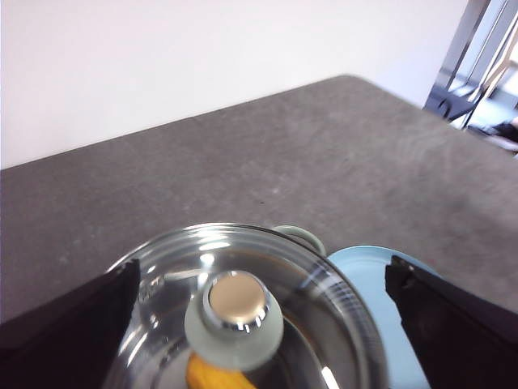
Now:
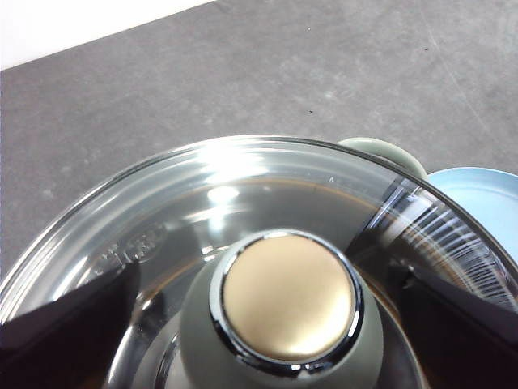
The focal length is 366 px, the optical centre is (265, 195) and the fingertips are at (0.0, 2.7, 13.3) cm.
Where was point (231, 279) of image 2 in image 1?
[212, 291]
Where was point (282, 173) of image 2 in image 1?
[240, 246]
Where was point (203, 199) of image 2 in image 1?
[191, 262]
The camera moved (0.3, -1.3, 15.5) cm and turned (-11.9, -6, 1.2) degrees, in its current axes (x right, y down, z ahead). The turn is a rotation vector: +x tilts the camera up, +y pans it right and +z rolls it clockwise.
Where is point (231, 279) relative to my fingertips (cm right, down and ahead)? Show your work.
In image 1: (212, 291)
Lens distortion: small
With the camera's turn undone = (212, 291) rotated by (11.9, 6, -1.2) degrees = (253, 213)
Disparity in y = 213 - 279 = -66 px
Pixels from centre = 213 - 195 = 18 px
Depth = (focal length * move down - pixels from centre * move ahead) / disparity = (366 * (-1.3) - 18 * 15.5) / (-66) = (-475.8 - 279) / (-66) = -754.8 / (-66) = 11.4 cm
Right of the camera = (x - centre x) * depth / focal length = (231 - 265) * 11.4 / 366 = -1.1 cm
Down from the camera = (y - centre y) * depth / focal length = (279 - 195) * 11.4 / 366 = 2.6 cm
From the fingertips = (right, down, depth) - fingertips = (-1.1, 2.6, 11.4) - (0.0, 2.7, 13.3) = (-1.1, -0.1, -1.9) cm
Would closing now pinch that exact spot? yes
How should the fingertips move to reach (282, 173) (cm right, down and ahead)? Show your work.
In image 1: (240, 246)
Lens distortion: small
With the camera's turn undone = (240, 246) rotated by (11.9, 6, -1.2) degrees = (279, 170)
Disparity in x = 279 - 282 = -3 px, too small to triangulate
Depth by eye ~ 22.2 cm
Right of the camera = (x - centre x) * depth / focal length = (282 - 265) * 22.2 / 366 = 1.0 cm
Down from the camera = (y - centre y) * depth / focal length = (173 - 195) * 22.2 / 366 = -1.3 cm
From the fingertips = (right, down, depth) - fingertips = (1.0, -1.3, 22.2) - (0.0, 2.7, 13.3) = (1.0, -4.0, 8.9) cm
Would closing now pinch that exact spot? no
